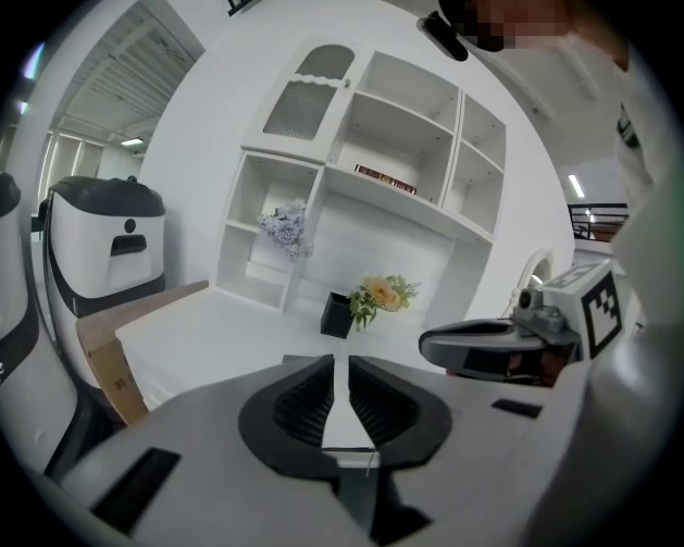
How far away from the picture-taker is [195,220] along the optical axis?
68.6cm

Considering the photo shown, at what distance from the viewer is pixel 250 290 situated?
58.9 cm

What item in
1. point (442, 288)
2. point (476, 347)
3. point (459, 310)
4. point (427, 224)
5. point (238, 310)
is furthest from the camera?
point (442, 288)

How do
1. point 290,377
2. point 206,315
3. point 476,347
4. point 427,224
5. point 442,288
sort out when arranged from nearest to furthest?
point 290,377 < point 476,347 < point 206,315 < point 427,224 < point 442,288

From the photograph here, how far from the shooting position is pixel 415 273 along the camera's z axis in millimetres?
790

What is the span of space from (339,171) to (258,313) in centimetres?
52.3

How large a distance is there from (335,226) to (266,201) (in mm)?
346

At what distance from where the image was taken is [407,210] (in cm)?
62.2

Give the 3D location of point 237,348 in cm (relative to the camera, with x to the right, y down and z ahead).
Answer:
(-24.0, 17.4, 32.1)

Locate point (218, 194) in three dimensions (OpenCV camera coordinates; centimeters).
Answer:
(-62.8, -40.6, 66.7)

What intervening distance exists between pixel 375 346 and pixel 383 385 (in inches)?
20.21

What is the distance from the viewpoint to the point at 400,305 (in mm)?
423

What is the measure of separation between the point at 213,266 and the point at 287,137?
19.79 inches

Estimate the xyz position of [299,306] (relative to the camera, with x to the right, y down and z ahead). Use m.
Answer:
(-0.172, 0.133, 0.646)

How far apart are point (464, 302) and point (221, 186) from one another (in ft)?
4.158

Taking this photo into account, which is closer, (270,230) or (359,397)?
(359,397)

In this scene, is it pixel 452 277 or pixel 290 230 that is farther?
pixel 452 277

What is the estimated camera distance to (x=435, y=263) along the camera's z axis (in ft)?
2.571

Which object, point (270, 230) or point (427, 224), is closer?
point (270, 230)

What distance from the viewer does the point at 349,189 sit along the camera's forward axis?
0.610 meters

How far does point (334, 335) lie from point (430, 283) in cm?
58.6

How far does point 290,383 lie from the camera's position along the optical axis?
2.59 inches

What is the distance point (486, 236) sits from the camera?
0.518m
